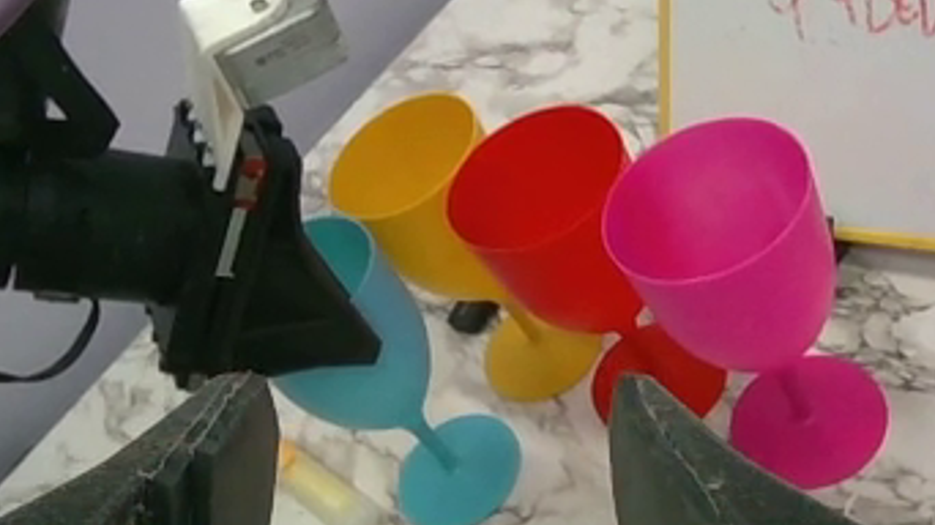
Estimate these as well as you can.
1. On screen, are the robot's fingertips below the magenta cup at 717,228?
Yes.
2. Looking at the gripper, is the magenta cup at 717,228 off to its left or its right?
My answer: right.
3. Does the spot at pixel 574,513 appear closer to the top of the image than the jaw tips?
No.
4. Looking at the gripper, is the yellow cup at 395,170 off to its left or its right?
My answer: left.
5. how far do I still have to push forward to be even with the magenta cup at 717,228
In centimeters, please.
I'd say 23.1 centimeters.
